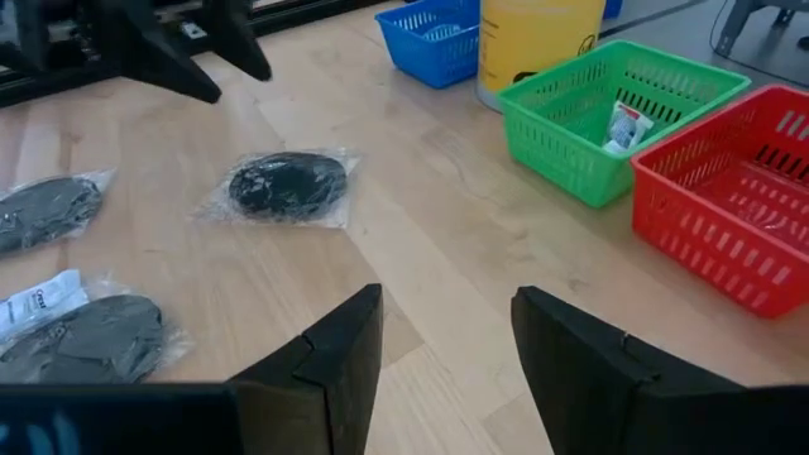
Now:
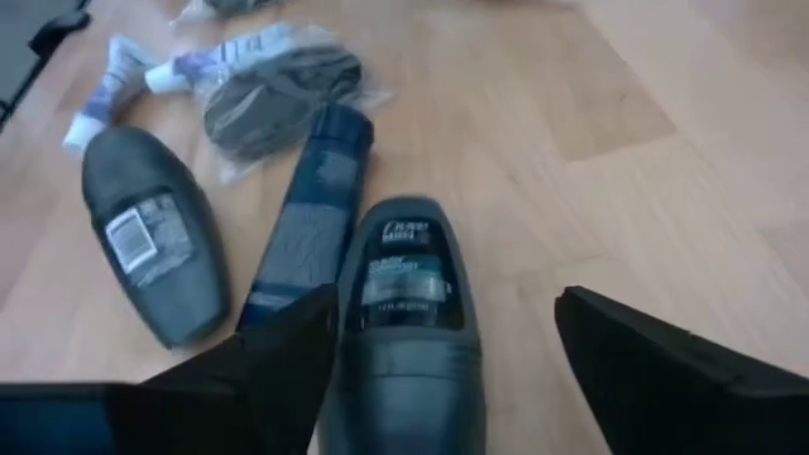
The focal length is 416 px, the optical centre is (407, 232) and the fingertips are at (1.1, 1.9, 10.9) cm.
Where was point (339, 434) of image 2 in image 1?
out of view
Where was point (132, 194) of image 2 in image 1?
out of view
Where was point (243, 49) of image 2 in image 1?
[22, 311]
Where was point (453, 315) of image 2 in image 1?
out of view
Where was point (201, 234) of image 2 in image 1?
out of view
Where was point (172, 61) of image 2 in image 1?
out of view
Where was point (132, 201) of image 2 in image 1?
out of view
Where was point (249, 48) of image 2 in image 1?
[30, 309]
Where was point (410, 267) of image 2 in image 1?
out of view
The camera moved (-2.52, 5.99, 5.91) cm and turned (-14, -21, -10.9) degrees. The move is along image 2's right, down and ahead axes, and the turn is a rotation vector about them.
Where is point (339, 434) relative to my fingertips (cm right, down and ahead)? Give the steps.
Match in image 1: out of view, so can't triangulate
Depth ≈ 10.7 cm
Right of the camera = (x - centre x) · depth / focal length = (339 - 407) · 10.7 / 416 = -1.7 cm
Down from the camera = (y - centre y) · depth / focal length = (434 - 232) · 10.7 / 416 = 5.2 cm
Offset = (right, down, depth) - fingertips = (-1.7, 5.2, 10.7) - (1.1, 1.9, 10.9) = (-2.8, 3.3, -0.2) cm
Is that point where the fingertips would close? no
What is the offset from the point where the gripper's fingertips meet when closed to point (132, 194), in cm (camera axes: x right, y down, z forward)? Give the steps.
Match in image 1: out of view, so can't triangulate
Depth ≈ 17.2 cm
Right of the camera = (x - centre x) · depth / focal length = (132 - 407) · 17.2 / 416 = -11.4 cm
Down from the camera = (y - centre y) · depth / focal length = (194 - 232) · 17.2 / 416 = -1.6 cm
Offset = (right, down, depth) - fingertips = (-11.4, -1.6, 17.2) - (1.1, 1.9, 10.9) = (-12.5, -3.5, 6.3) cm
Is that point where the fingertips would close? no
